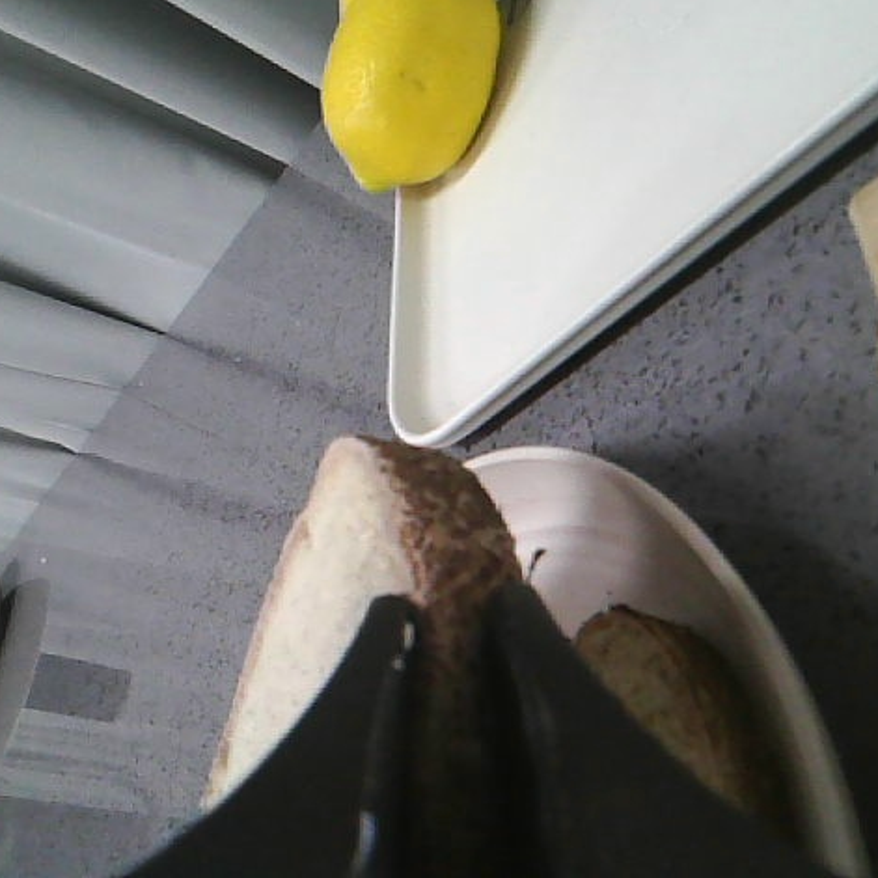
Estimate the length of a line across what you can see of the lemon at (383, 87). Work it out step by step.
Real span ≈ 6.3 cm
Opposite edges: (323, 87), (491, 87)
Apparent span = 491 - 323 = 168 px
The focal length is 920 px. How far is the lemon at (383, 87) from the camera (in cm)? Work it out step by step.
Distance = focal length · real span / apparent span = 920 · 6.3 / 168 = 34.5 cm
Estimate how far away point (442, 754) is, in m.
0.10
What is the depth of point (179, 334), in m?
0.70
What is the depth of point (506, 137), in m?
0.34
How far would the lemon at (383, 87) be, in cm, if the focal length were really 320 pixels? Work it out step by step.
Distance = focal length · real span / apparent span = 320 · 6.3 / 168 = 12.0 cm
